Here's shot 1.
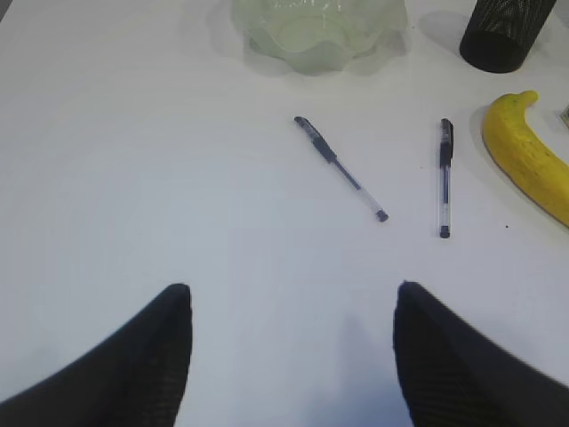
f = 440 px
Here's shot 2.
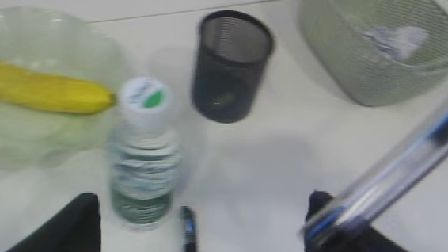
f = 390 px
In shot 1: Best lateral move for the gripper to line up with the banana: right.
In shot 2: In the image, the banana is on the left.
